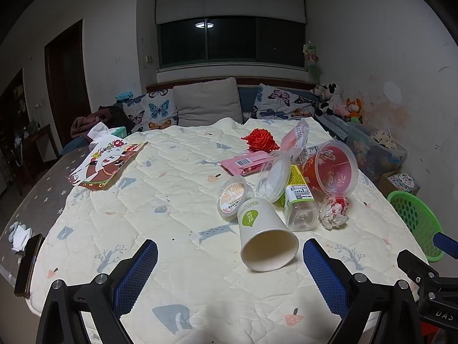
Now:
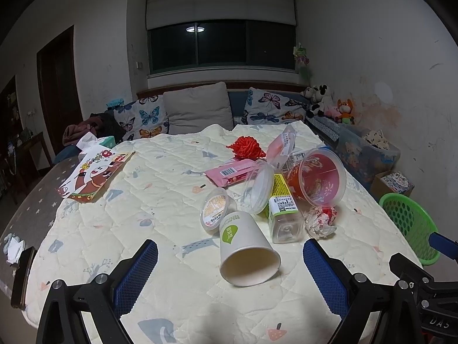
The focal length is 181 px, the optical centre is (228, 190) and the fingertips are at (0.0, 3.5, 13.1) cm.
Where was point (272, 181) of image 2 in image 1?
[289, 171]
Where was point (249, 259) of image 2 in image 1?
[268, 243]
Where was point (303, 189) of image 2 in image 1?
[318, 179]
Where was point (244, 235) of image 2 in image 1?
[264, 220]
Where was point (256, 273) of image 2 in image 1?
[274, 258]
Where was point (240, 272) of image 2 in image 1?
[259, 257]
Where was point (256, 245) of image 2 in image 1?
[277, 228]
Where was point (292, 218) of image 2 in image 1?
[307, 206]
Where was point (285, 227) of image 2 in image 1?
[301, 215]
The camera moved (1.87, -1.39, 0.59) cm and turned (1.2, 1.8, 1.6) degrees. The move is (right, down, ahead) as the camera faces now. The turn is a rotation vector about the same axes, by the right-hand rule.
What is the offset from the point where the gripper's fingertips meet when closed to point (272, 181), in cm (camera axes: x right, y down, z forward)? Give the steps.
In image 1: (289, 171)
Lens distortion: too large to triangulate
Depth by eye ~ 27.4 cm
Right of the camera ~ 6.8 cm
Down from the camera ~ -1.3 cm
From the fingertips = (right, down, depth) - fingertips = (6.8, -1.3, 27.4) - (0.0, 3.5, 13.1) = (6.8, -4.8, 14.3) cm
Is that point where the fingertips would close? no
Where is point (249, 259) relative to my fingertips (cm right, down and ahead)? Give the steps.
In image 1: (268, 243)
Lens distortion: small
Corrected for the turn = (268, 243) rotated by (-1.2, -1.8, -1.6) degrees = (264, 246)
Shift in x = 264 - 249 = 15 px
Pixels from centre = 264 - 228 = 36 px
Depth = (focal length * move right - pixels from centre * move ahead) / shift = (181 * 1.87 - 36 * 0.59) / 15 = (338.47 - 21.24) / 15 = 317.23 / 15 = 21.1 cm
Right of the camera ~ 2.5 cm
Down from the camera ~ 8.5 cm
From the fingertips = (right, down, depth) - fingertips = (2.5, 8.5, 21.1) - (0.0, 3.5, 13.1) = (2.5, 5.0, 8.0) cm
Is that point where the fingertips would close? no
